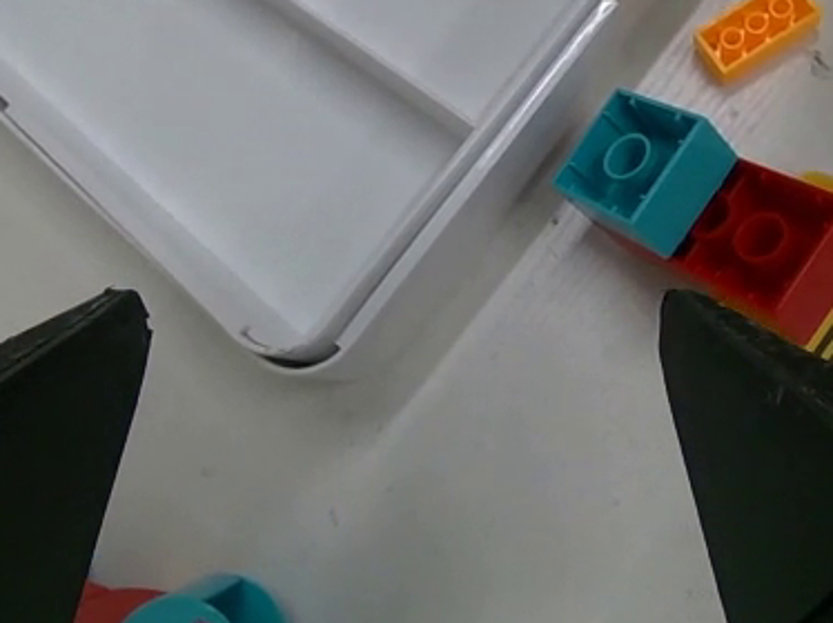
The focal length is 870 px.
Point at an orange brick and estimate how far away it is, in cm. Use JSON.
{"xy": [758, 27], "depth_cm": 25.1}
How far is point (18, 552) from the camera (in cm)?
10.7
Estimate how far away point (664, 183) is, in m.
0.204
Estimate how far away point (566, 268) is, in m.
0.255
